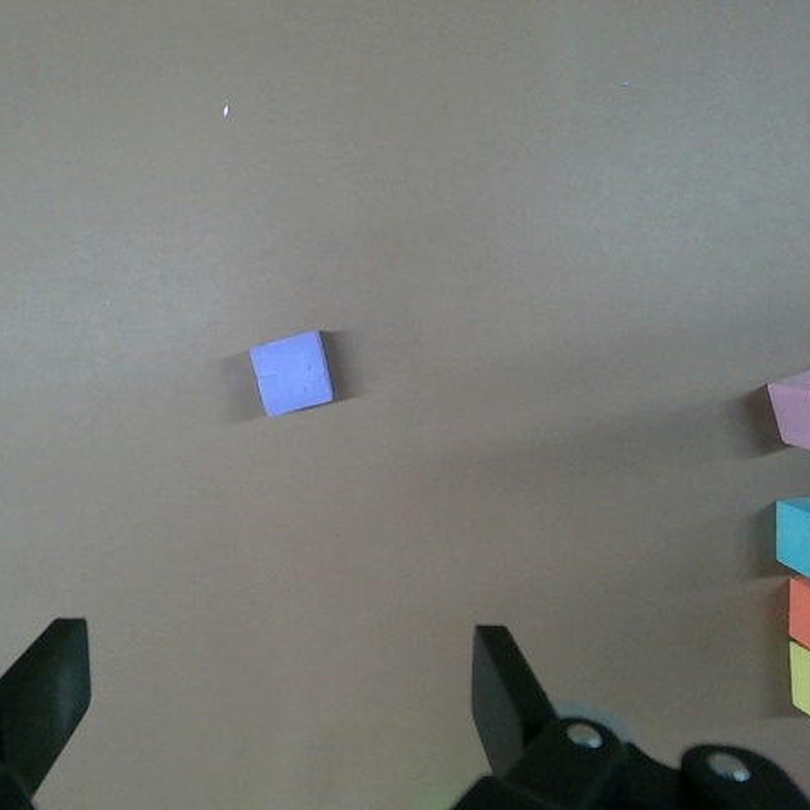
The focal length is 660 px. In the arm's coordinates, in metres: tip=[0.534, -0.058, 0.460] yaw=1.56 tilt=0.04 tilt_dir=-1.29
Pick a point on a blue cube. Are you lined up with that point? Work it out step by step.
Blue cube: pixel (289, 363)
Spot straight below the gripper: (330, 429)
Error right in the image ≈ -0.033 m
Error up in the image ≈ 0.065 m
Image right, in the arm's axes = (cos(yaw), sin(yaw)) = (cos(1.56), sin(1.56)) = (0.011, 1.000)
Image up, in the arm's axes = (-sin(yaw), cos(yaw)) = (-1.000, 0.011)
Move = error right · image right + error up · image up = -0.033 · (0.011, 1.000) + 0.065 · (-1.000, 0.011) = (-0.065, -0.032) m
Target = tip + move = (0.534, -0.058) + (-0.065, -0.032) = (0.469, -0.090) m
Distance to move = √((-0.065)² + (-0.032)²) = 0.072 m
Lined up (within 0.02 m)? 0.072 ≥ 0.02, so no
